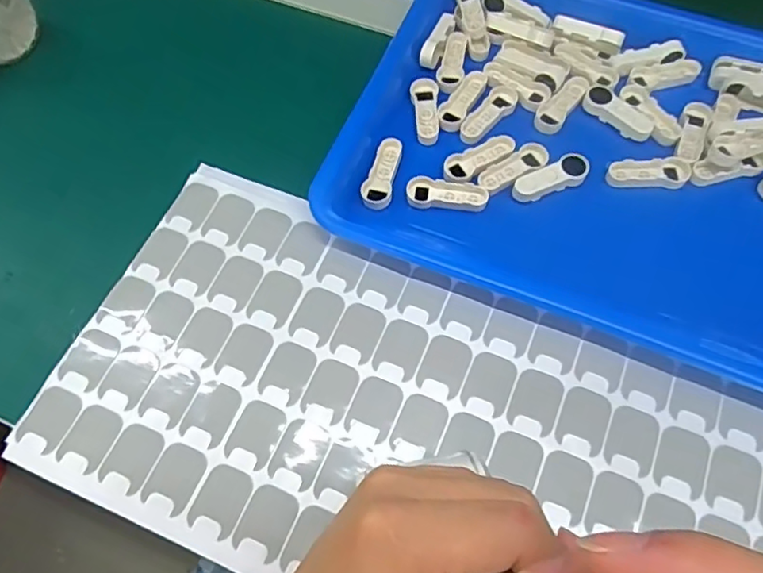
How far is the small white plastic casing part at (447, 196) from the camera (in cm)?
37.2
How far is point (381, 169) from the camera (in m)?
0.377
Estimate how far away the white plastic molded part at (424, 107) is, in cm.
40.2
